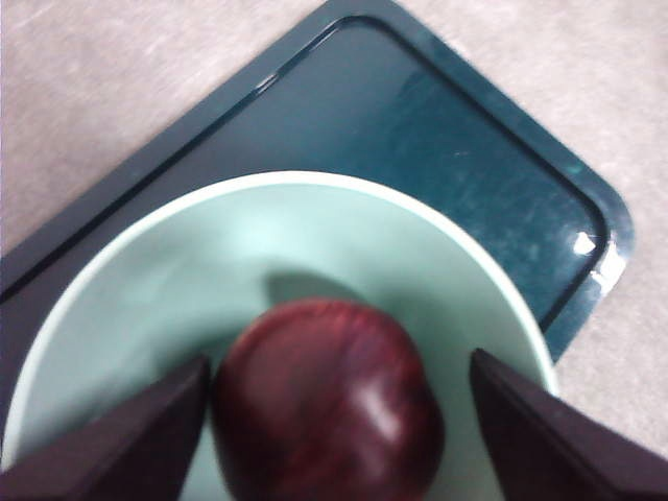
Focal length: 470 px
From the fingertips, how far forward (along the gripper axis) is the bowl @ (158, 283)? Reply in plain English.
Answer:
Only counting the approach direction, the bowl is forward of the fingertip plane by 1.5 centimetres.
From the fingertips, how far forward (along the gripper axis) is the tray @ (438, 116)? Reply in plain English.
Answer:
Only counting the approach direction, the tray is forward of the fingertip plane by 10.1 centimetres.
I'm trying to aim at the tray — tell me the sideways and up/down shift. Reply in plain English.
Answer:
The in-plane displacement between the gripper axis and the tray amounts to 4.0 centimetres to the right and 5.4 centimetres up.
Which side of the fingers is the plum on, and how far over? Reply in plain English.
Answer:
Measured left/right from the fingertips, the plum sits 0.4 centimetres to the left.
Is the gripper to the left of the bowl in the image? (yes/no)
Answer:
no
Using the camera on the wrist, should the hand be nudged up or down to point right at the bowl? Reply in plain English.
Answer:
Per the wrist feed, pointing the jaws at the bowl needs a move up.
